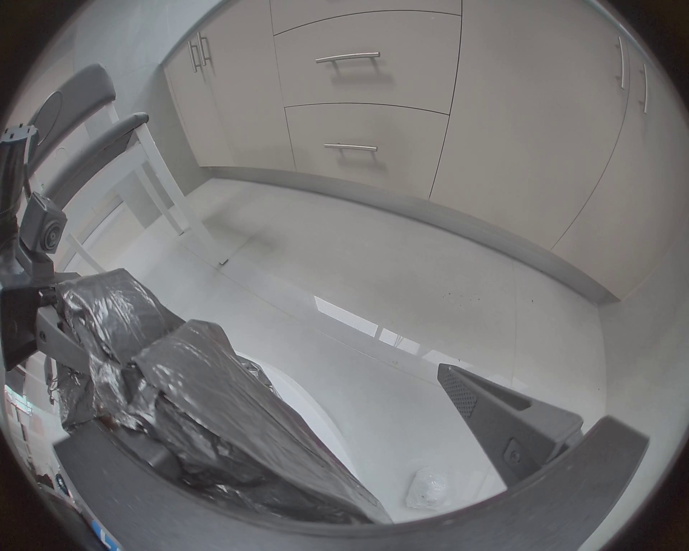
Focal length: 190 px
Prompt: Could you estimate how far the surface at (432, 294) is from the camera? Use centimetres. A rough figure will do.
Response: 42

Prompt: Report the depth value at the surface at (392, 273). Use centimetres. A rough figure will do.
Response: 46

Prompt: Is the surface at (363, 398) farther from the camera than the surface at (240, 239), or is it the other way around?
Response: surface at (240, 239)

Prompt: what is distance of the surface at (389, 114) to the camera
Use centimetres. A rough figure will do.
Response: 34

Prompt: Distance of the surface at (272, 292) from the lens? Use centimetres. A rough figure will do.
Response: 44

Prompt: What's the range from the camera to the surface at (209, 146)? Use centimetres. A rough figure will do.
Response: 67

